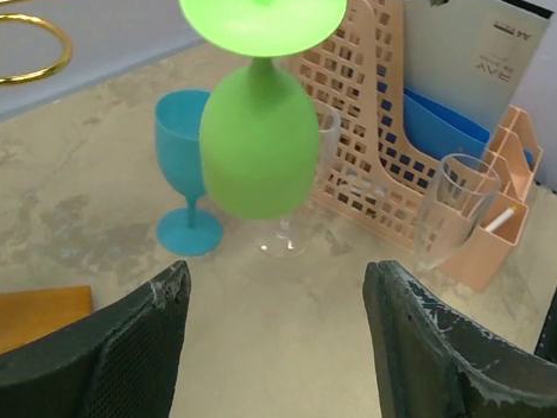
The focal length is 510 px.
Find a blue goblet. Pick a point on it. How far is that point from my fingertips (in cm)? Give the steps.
Where the fingertips would meet: at (289, 271), depth ≈ 14.8 cm
Blue goblet: at (188, 233), depth ≈ 58.5 cm
Ahead = object depth - fingertip depth = 58.5 - 14.8 = 43.7 cm
Right of the fingertips ≈ -13.9 cm
Down from the fingertips ≈ 3.0 cm
Total distance = √(ahead² + right² + down²) = √(43.7² + (-13.9)² + 3.0²) = 46.0 cm
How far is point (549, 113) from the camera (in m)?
0.810
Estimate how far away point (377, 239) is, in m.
0.648
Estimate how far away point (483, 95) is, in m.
0.583
